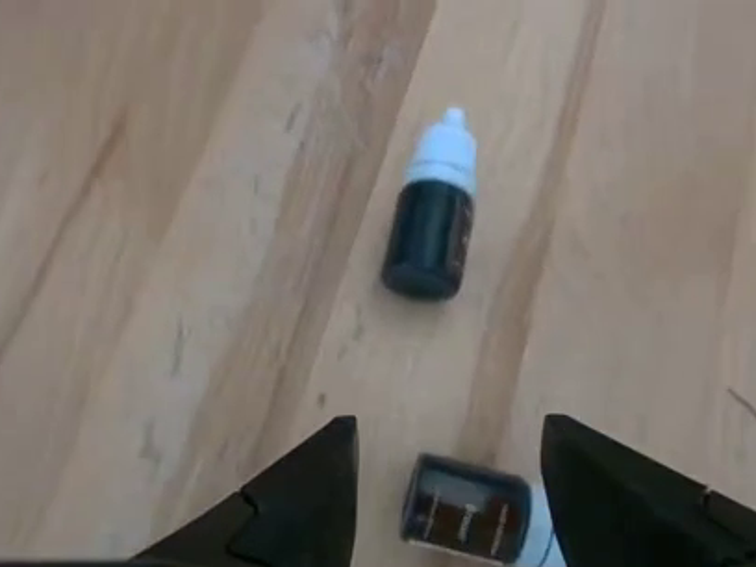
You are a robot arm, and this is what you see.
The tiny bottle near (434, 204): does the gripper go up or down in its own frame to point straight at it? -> Up.
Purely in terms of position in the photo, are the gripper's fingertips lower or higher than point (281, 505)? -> Higher.
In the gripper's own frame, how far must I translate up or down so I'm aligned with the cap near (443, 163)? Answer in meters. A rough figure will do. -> 0.04 meters up.
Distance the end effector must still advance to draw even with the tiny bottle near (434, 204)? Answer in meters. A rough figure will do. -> 0.05 meters.
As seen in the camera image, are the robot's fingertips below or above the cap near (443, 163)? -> Below.
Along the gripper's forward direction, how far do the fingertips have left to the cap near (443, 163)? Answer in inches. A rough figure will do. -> 2 inches.
